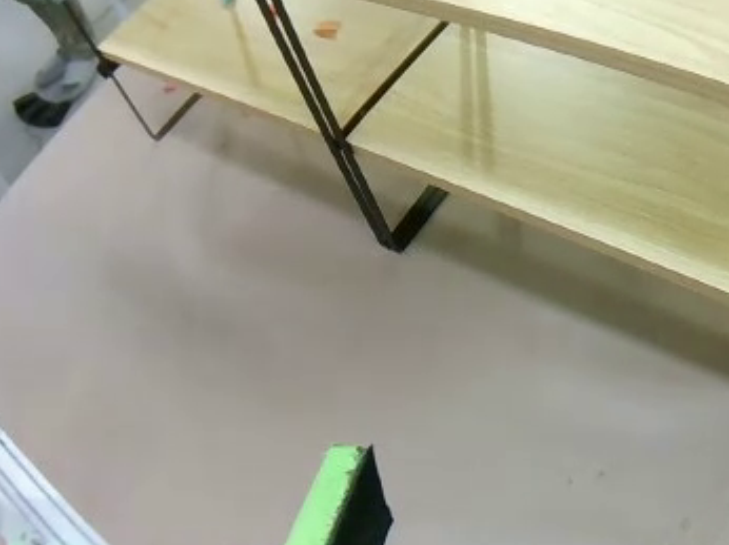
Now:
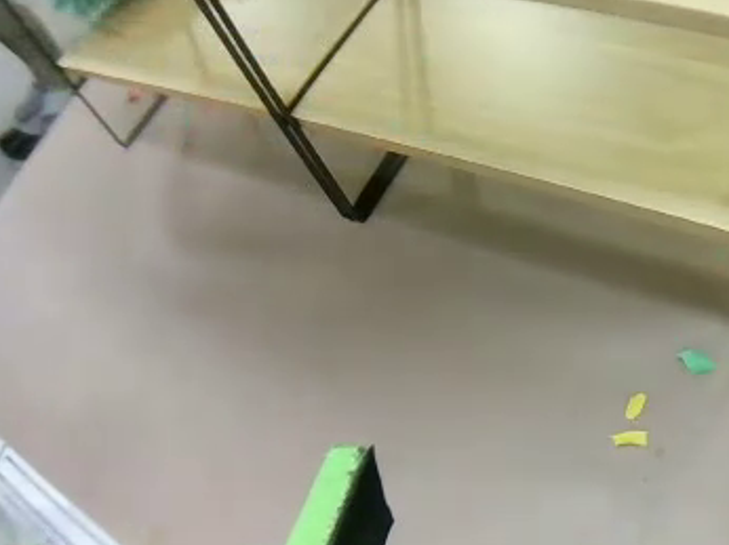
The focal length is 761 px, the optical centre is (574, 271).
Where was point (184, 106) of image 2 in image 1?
[222, 106]
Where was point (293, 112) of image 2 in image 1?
[348, 137]
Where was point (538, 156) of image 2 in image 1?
[599, 218]
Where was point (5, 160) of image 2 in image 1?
[20, 125]
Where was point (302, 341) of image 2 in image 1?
[326, 368]
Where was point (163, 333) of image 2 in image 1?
[180, 340]
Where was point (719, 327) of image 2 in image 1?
out of view
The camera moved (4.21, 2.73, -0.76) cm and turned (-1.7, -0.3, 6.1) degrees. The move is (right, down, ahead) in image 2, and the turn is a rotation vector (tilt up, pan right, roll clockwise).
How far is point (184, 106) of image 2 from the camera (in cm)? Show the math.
Match in image 1: (222, 106)
Lens distortion: too large to triangulate
Depth by eye ≈ 89.0 cm
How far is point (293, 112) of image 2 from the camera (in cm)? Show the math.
Match in image 1: (348, 137)
Lens distortion: too large to triangulate
Depth by eye ≈ 60.8 cm
